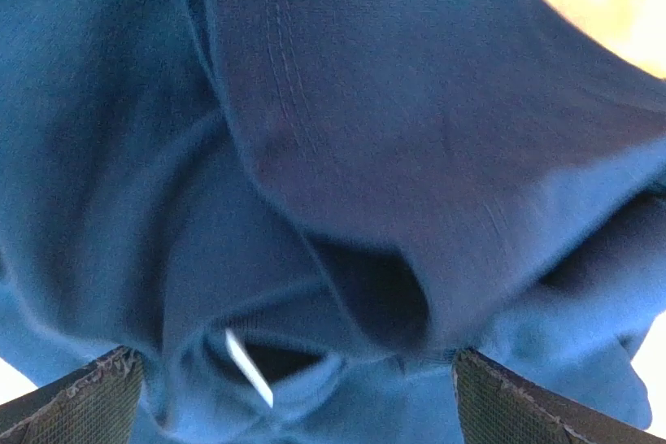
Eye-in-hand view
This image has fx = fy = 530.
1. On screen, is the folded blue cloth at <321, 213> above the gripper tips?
Yes
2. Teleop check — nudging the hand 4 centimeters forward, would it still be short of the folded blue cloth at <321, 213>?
No
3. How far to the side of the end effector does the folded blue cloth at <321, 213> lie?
Right 0.6 centimeters
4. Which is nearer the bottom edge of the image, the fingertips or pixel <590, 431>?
Pixel <590, 431>
